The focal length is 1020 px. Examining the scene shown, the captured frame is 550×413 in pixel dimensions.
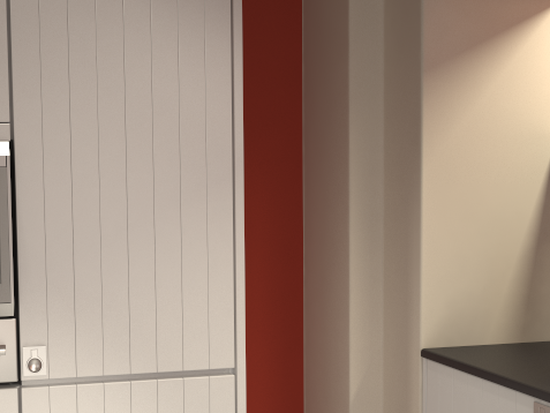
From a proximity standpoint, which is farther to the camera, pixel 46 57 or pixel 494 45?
pixel 494 45

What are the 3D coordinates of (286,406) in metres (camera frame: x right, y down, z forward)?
(0.04, 0.74, 3.77)

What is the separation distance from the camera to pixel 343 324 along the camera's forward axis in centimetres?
343

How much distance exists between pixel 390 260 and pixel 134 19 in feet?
3.80

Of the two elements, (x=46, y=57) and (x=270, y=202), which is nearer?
(x=46, y=57)

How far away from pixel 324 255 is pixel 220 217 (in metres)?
0.76

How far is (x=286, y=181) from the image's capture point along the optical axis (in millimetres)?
3751

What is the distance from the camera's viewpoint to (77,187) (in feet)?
9.11

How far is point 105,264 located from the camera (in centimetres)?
281

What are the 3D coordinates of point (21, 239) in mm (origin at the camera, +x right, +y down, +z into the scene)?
(-688, 88, 2729)

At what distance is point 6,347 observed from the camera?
2.73 m

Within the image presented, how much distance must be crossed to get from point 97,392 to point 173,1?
1.11 metres

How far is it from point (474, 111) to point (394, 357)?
2.67 feet

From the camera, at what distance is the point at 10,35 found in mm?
2718

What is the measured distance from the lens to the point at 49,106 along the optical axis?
275cm

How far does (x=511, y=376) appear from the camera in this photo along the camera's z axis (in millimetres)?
2712

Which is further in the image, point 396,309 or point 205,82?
point 396,309

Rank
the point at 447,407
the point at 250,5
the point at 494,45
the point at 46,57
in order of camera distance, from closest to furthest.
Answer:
the point at 46,57 → the point at 447,407 → the point at 494,45 → the point at 250,5

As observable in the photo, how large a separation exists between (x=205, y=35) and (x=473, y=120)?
2.89 ft

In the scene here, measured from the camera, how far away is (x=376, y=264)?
340 centimetres

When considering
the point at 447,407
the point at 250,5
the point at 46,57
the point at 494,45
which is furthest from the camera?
the point at 250,5

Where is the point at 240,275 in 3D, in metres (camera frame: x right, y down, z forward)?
(-0.10, 0.20, 2.94)

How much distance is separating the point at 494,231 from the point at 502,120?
0.34 metres
